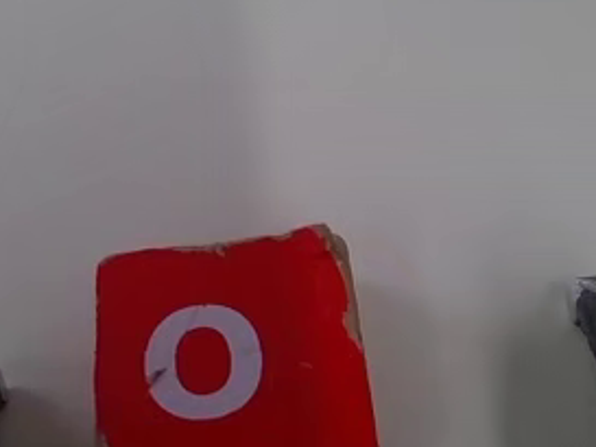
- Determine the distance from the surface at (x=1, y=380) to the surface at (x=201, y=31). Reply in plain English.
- The estimated distance from the surface at (x=201, y=31) to the surface at (x=1, y=380) is 2.4 inches.
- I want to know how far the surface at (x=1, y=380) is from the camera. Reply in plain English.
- The estimated depth of the surface at (x=1, y=380) from the camera is 4.2 inches.
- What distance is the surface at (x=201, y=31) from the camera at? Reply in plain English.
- Along the camera's viewing axis, the surface at (x=201, y=31) is 5.3 inches out.
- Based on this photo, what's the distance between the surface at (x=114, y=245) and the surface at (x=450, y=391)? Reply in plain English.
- Going straight from the surface at (x=114, y=245) to the surface at (x=450, y=391) covers 1.9 inches.
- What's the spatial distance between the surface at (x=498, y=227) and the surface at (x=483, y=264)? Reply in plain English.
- The distance separating the surface at (x=498, y=227) and the surface at (x=483, y=264) is roughly 0.2 inches.
